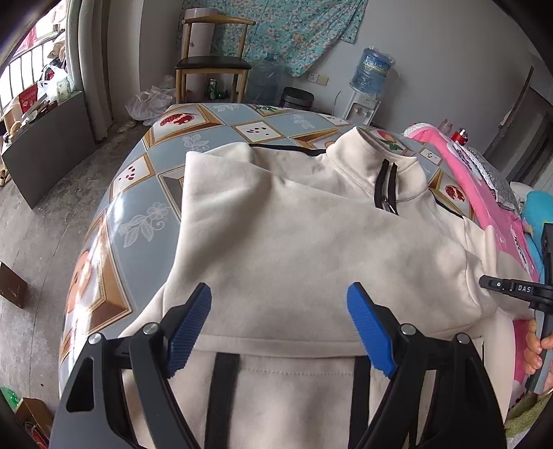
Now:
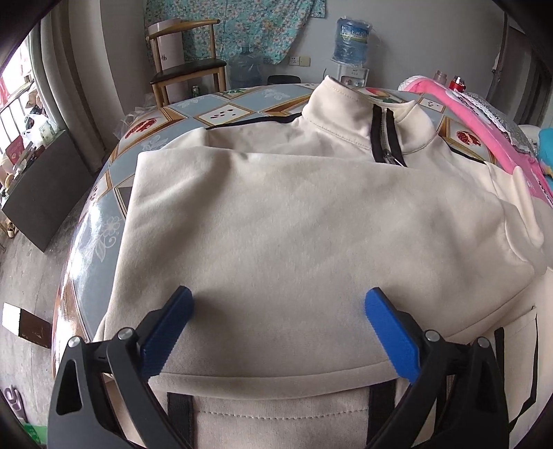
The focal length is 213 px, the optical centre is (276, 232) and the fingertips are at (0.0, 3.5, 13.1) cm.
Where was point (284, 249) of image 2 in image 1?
[308, 257]
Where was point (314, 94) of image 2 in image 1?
[340, 138]
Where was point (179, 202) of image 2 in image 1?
[234, 206]
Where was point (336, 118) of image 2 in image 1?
[353, 163]
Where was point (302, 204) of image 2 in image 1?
[322, 228]
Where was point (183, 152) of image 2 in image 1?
[234, 163]
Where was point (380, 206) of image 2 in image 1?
[374, 241]
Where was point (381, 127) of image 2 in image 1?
[385, 177]
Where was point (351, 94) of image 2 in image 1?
[370, 148]
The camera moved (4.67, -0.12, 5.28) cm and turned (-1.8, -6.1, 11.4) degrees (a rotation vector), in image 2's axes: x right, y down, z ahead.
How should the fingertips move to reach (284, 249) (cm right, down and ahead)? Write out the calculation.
Same point in image 1: (308, 257)
Lens distortion: small
Corrected for the turn = (308, 257) rotated by (1.8, 6.1, -11.4) degrees = (335, 242)
Shift in x = 335 - 284 = 51 px
Pixels from centre = 335 - 276 = 59 px
Depth = (focal length · move right - pixels from centre · move ahead) / shift = (213 · 4.67 - 59 · 5.28) / 51 = (994.71 - 311.52) / 51 = 683.19 / 51 = 13.4 cm
Right of the camera = (x - centre x) · depth / focal length = (284 - 276) · 13.4 / 213 = 0.5 cm
Down from the camera = (y - centre y) · depth / focal length = (249 - 232) · 13.4 / 213 = 1.1 cm
From the fingertips = (right, down, depth) - fingertips = (0.5, 1.1, 13.4) - (0.0, 3.5, 13.1) = (0.5, -2.4, 0.3) cm
Is that point where the fingertips would close? no
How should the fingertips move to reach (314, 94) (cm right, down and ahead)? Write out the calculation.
Same point in image 1: (340, 138)
Lens distortion: large, but it has little effect on this depth
Corrected for the turn = (340, 138) rotated by (1.8, 6.1, -11.4) degrees = (345, 113)
Shift in x = 345 - 314 = 31 px
Pixels from centre = 345 - 276 = 69 px
Depth = (focal length · move right - pixels from centre · move ahead) / shift = (213 · 4.67 - 69 · 5.28) / 31 = (994.71 - 364.32) / 31 = 630.39 / 31 = 20.3 cm
Right of the camera ≈ 4.3 cm
Down from the camera ≈ -15.8 cm
From the fingertips = (right, down, depth) - fingertips = (4.3, -15.8, 20.3) - (0.0, 3.5, 13.1) = (4.3, -19.3, 7.2) cm
Is that point where the fingertips would close? no
